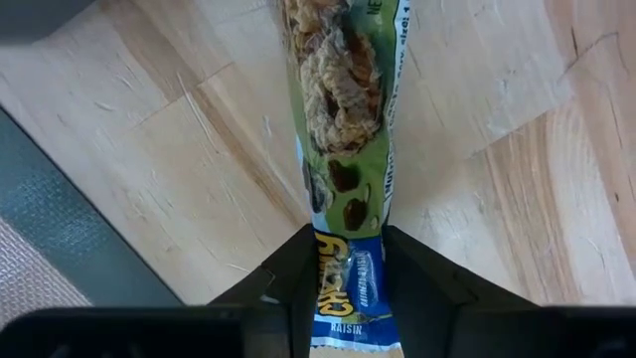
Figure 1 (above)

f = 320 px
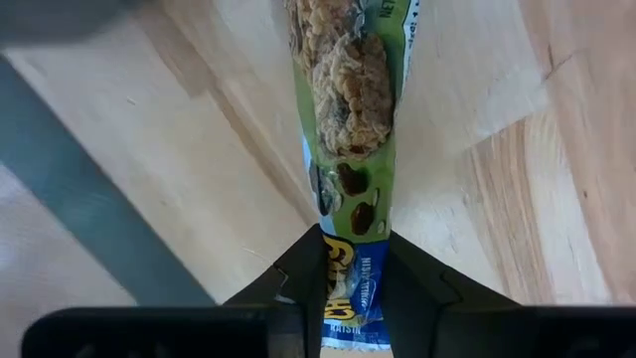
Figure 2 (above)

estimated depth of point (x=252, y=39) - 101mm
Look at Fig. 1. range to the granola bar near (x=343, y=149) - 81mm
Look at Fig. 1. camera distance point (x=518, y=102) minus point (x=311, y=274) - 20mm
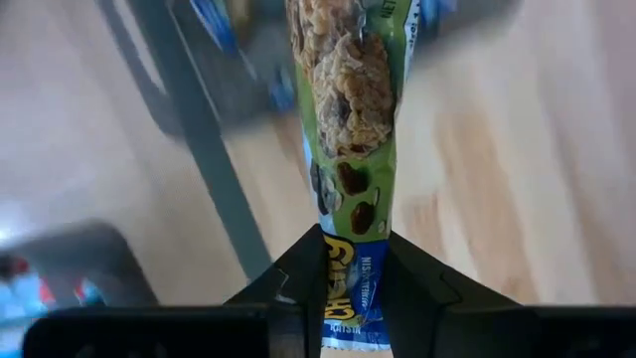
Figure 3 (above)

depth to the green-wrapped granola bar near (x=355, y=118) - 74mm
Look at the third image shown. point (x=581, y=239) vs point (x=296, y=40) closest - Point (x=296, y=40)
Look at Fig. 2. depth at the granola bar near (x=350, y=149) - 75mm
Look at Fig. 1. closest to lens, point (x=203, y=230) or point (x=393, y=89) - Point (x=393, y=89)
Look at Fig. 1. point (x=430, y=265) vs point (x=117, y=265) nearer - Point (x=430, y=265)
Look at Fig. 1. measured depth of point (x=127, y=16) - 87mm
